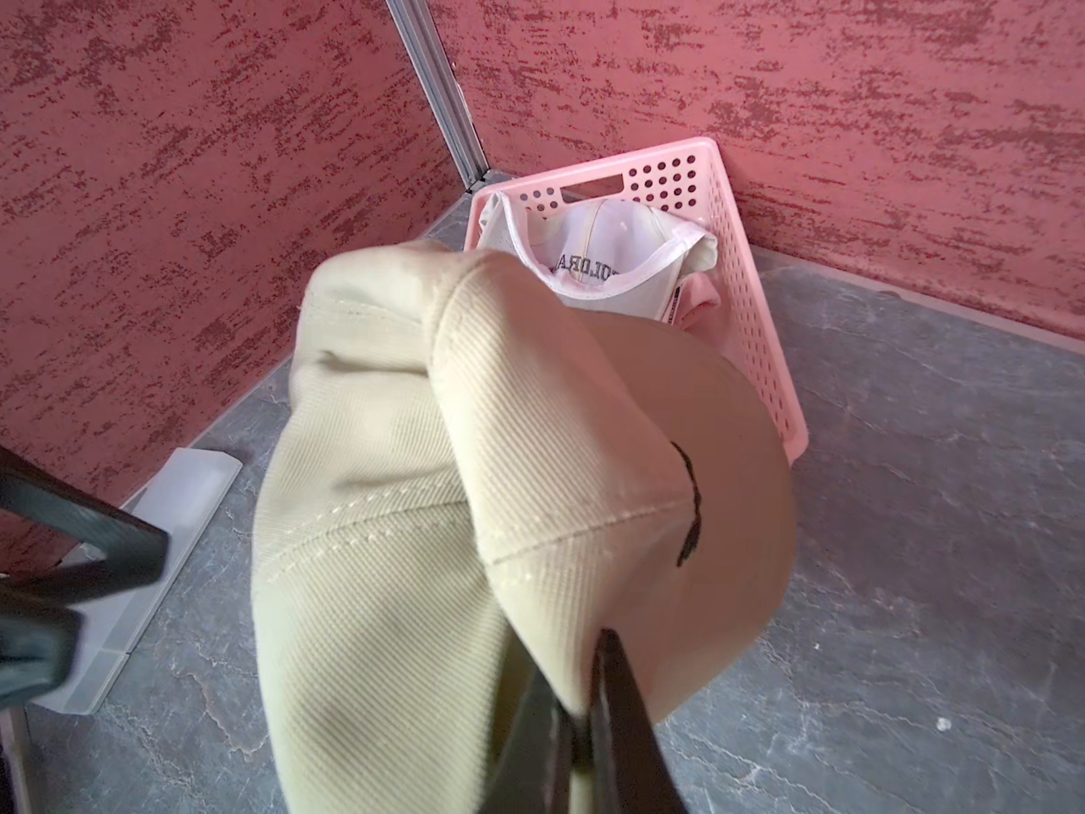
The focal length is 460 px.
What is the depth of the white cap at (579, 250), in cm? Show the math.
Actual size ~ 20.7 cm
Edges: (481, 236), (710, 269)
Size in pixels = sqrt((710 - 481)**2 + (269 - 236)**2) = 231 px
Distance = focal length * actual size / size in pixels = 460 * 20.7 / 231 = 41.2 cm
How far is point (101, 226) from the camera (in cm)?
44.3
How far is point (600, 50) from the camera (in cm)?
46.1
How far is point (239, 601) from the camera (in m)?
0.393
